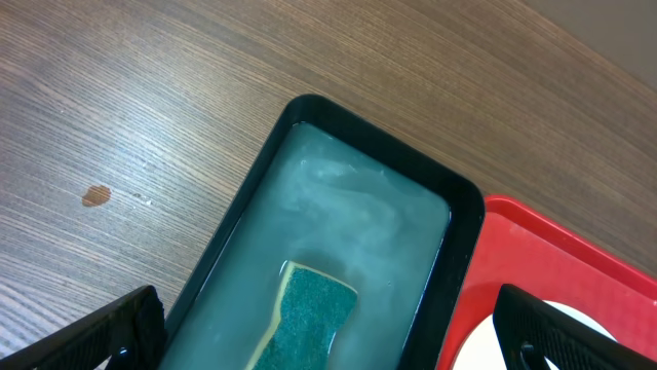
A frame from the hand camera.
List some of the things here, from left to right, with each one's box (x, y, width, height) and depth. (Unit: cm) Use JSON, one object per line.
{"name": "black plastic tub", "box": [165, 95, 320, 274], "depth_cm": 26.4}
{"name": "green sponge", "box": [246, 262, 111, 108], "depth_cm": 24.1}
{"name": "red tray", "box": [437, 195, 220, 175], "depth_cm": 32.4}

